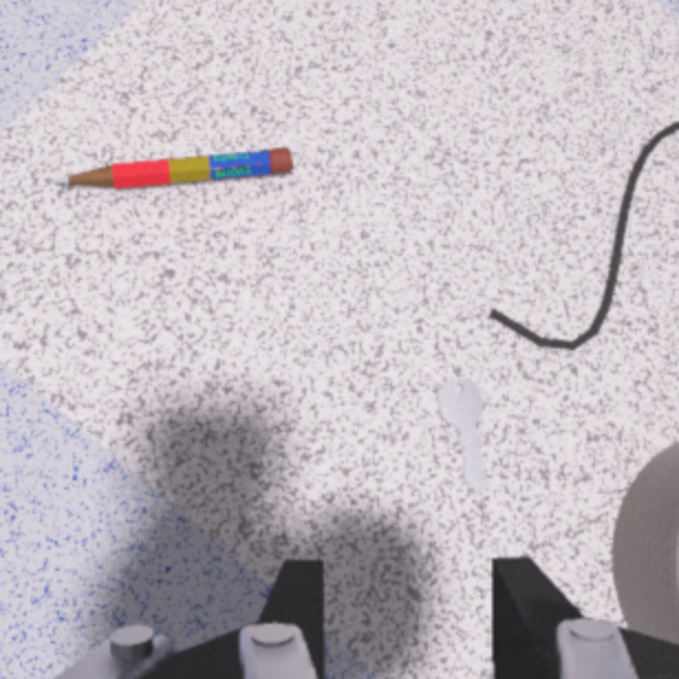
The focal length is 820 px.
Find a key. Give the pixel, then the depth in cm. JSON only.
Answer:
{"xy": [466, 424], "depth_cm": 33.4}

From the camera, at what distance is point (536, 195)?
36.0 centimetres

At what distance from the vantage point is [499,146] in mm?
362

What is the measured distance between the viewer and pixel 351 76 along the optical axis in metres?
0.357

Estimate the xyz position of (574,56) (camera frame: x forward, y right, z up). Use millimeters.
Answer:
(376, 110, 133)

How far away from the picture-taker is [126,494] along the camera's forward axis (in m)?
0.313

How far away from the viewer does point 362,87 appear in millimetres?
357

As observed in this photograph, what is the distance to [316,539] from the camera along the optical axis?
32.0cm

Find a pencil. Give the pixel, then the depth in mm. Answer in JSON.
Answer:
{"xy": [186, 168], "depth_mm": 328}

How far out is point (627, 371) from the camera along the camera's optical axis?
0.351m

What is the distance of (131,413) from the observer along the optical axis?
31.8 centimetres
